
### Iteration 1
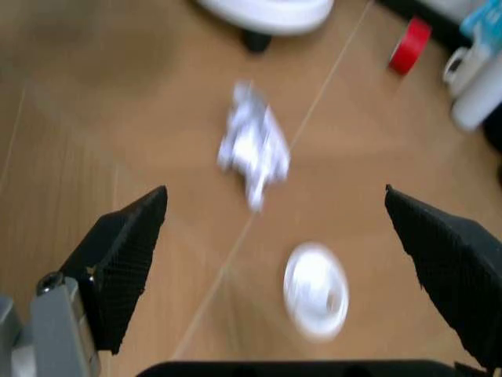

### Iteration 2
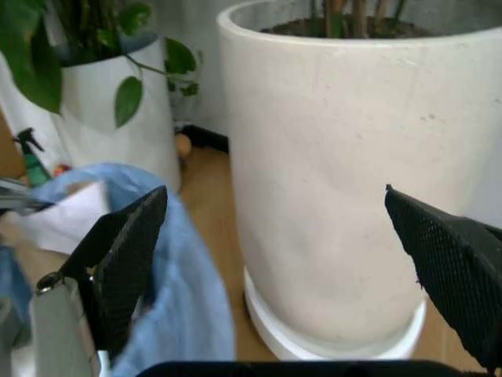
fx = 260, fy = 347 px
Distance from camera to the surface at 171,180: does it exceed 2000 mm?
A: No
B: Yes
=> A
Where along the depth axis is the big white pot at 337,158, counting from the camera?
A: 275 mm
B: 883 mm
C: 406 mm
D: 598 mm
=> A
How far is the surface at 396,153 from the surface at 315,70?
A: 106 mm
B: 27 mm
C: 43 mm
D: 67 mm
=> A
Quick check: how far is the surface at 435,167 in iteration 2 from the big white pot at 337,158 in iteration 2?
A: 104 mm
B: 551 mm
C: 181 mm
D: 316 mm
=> A
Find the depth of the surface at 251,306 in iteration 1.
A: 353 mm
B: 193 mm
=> A
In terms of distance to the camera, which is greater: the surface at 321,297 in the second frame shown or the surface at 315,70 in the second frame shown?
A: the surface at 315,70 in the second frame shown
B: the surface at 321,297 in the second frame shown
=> B
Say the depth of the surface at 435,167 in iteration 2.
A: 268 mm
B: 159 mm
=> A
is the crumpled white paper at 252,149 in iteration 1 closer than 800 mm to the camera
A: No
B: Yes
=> B
